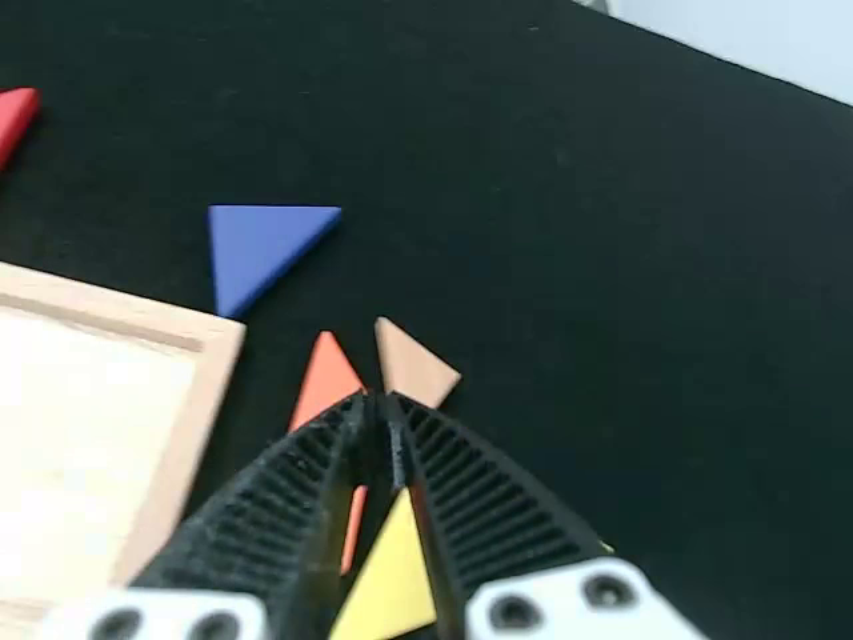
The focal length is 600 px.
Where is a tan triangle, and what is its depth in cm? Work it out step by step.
Position in the image: (415, 364)
Opposite edges: (377, 347), (444, 398)
Apparent size = √((444 - 377)² + (398 - 347)²) = 84 px
True size ≈ 2.9 cm
Distance from the camera = focal length × true size / apparent size = 600 × 2.9 / 84 = 20.7 cm
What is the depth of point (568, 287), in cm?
25.2
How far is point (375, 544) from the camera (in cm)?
17.8
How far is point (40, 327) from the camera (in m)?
0.18
